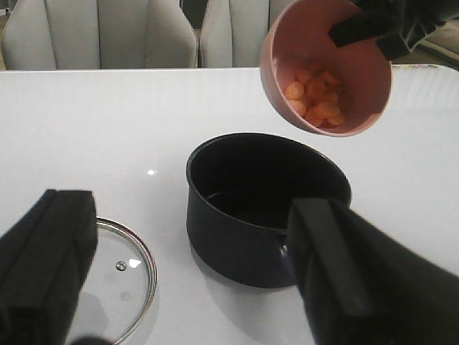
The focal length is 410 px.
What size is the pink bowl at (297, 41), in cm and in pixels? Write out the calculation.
Physical size ≈ 12.7 cm
Edges: (287, 7), (358, 132)
Size in pixels = √((358 − 287)² + (132 − 7)²) = 144 px
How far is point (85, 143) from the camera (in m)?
0.617
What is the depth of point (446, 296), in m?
0.069
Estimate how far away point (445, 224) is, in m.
0.513
